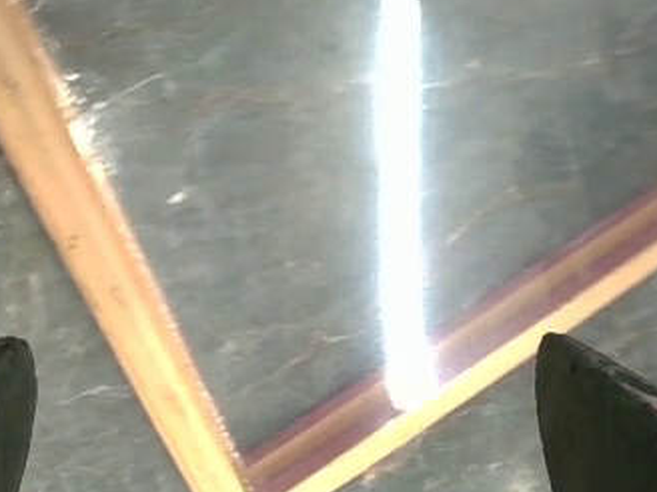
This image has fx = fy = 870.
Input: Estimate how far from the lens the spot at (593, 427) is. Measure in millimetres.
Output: 118 millimetres, roughly.
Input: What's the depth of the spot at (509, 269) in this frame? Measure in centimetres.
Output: Around 33.7 centimetres.
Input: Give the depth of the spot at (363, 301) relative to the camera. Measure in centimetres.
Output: Its depth is about 30.1 centimetres.
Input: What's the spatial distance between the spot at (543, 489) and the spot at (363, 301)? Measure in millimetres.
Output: 189 millimetres or so.
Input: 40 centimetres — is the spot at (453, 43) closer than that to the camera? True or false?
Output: true
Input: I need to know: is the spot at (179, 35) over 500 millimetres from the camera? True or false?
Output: false
